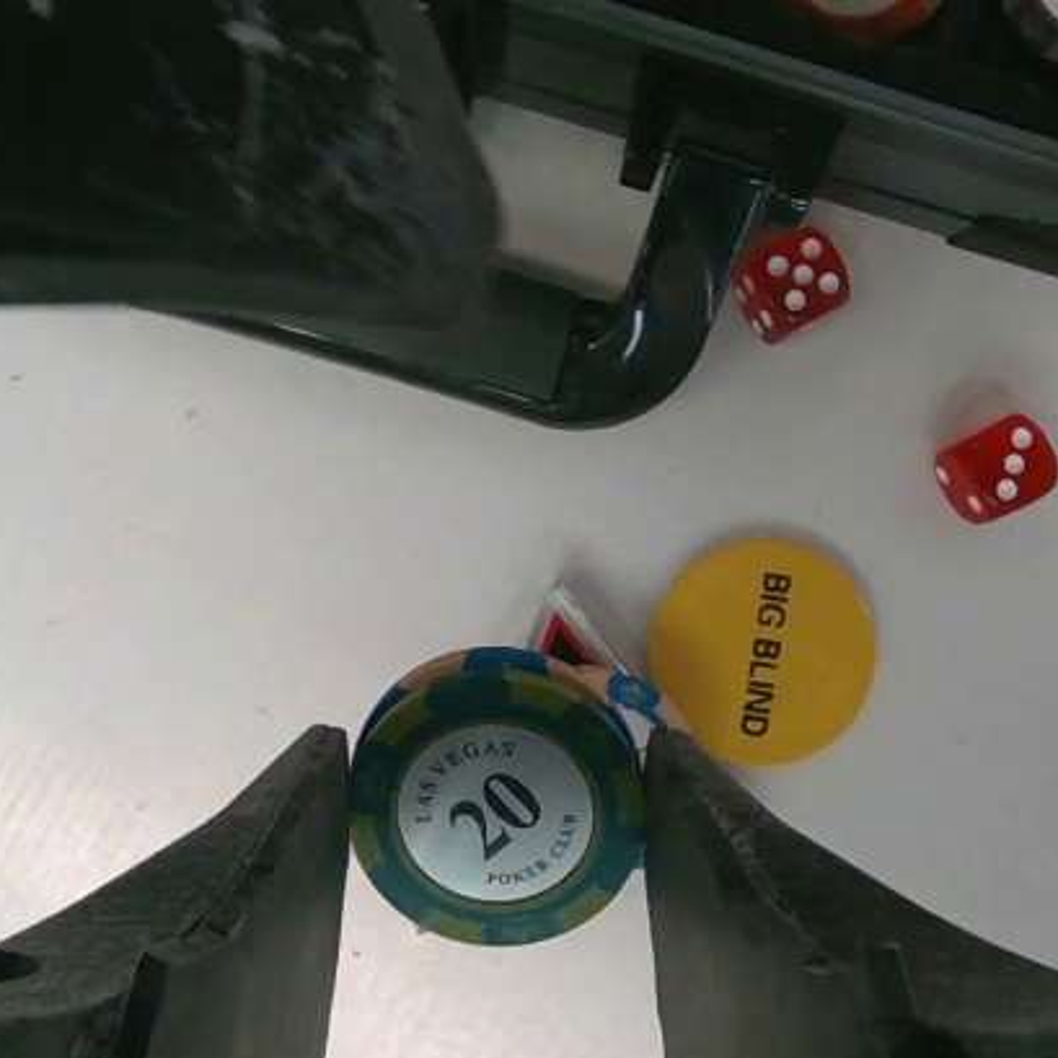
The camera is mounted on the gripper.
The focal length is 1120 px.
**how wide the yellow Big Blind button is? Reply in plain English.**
I'd say 45 millimetres.

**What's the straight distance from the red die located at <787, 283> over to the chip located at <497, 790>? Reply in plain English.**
It's about 130 millimetres.

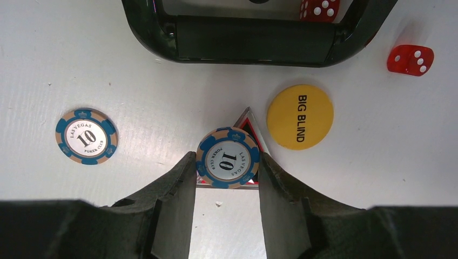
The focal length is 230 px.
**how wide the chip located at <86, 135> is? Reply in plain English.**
I'd say 41 millimetres.

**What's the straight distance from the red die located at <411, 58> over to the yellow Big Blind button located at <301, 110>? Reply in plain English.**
It's about 73 millimetres.

